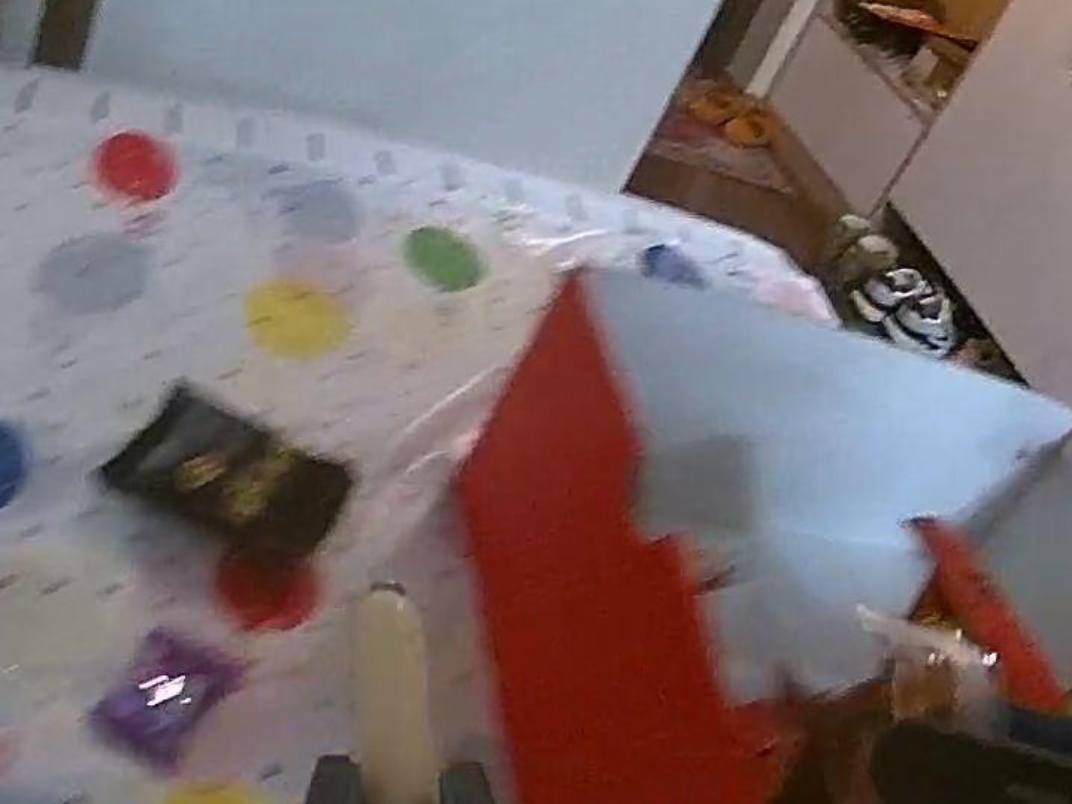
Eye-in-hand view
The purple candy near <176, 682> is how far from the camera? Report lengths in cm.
Approximately 32.6 centimetres.
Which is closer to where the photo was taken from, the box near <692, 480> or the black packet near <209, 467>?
The black packet.
